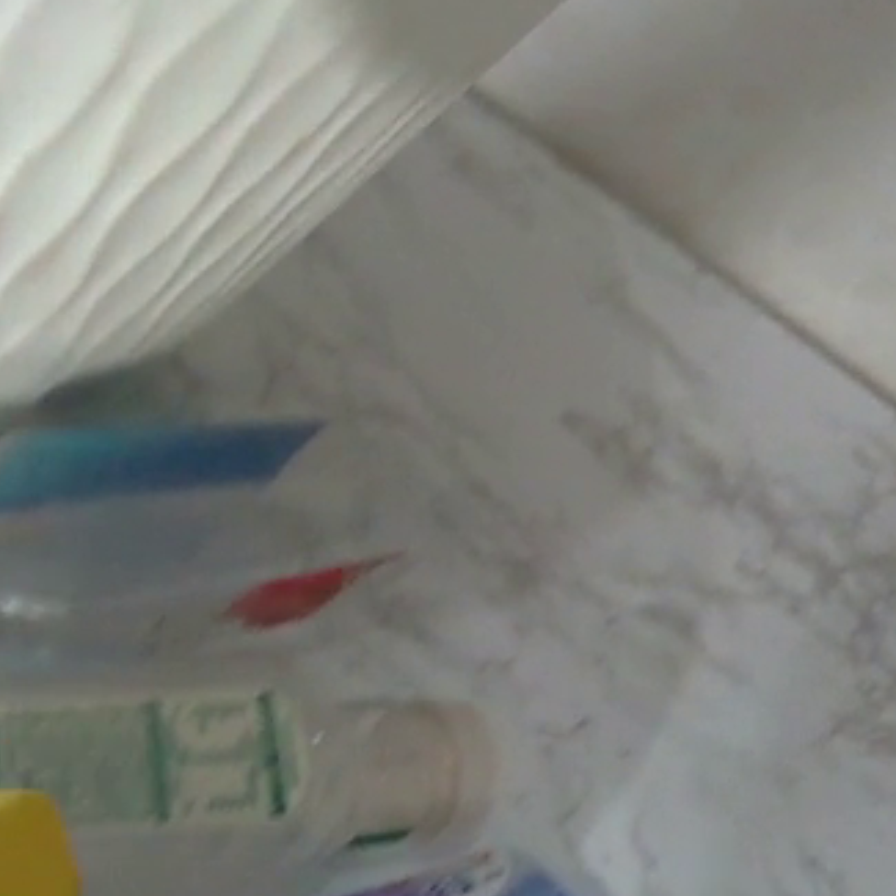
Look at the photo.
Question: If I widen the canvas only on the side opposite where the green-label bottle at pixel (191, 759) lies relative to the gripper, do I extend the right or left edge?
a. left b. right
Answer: b. right

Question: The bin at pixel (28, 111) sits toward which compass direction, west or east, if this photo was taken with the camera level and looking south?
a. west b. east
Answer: b. east

